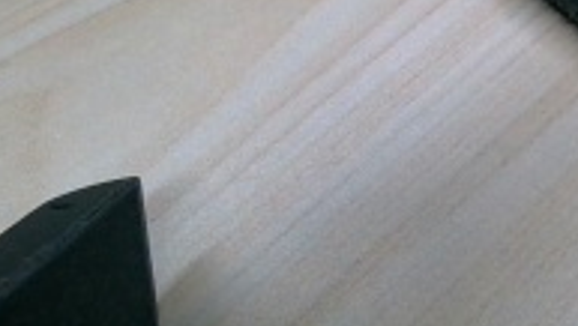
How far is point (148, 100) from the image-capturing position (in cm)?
12.1

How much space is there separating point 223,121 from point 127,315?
0.141 ft

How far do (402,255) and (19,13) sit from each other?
8.7 centimetres

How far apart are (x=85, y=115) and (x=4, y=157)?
1.4 centimetres

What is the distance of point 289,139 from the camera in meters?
0.113

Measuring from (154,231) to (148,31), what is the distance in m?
0.041

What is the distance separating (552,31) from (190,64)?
0.219 ft

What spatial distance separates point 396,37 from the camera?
11.9 cm

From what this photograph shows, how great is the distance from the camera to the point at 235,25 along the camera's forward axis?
4.94 inches

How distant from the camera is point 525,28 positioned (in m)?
0.115

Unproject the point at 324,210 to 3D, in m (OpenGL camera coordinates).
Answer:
(0.006, -0.008, -0.106)

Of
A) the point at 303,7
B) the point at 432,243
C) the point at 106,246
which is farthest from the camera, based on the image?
the point at 303,7

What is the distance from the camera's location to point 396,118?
0.111m

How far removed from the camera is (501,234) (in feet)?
0.323

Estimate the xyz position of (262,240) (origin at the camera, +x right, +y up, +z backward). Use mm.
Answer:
(-4, -12, -105)

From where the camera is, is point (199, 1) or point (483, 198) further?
point (199, 1)

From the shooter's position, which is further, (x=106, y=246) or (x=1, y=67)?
(x=1, y=67)

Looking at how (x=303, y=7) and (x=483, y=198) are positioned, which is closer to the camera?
(x=483, y=198)

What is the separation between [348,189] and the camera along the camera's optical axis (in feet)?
0.350

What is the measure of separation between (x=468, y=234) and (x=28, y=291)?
0.062 meters

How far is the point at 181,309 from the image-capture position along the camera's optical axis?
0.103m

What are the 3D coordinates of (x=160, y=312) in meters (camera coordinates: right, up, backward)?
(-0.019, -0.023, -0.103)

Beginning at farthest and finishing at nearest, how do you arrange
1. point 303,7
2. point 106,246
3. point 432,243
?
point 303,7 → point 432,243 → point 106,246
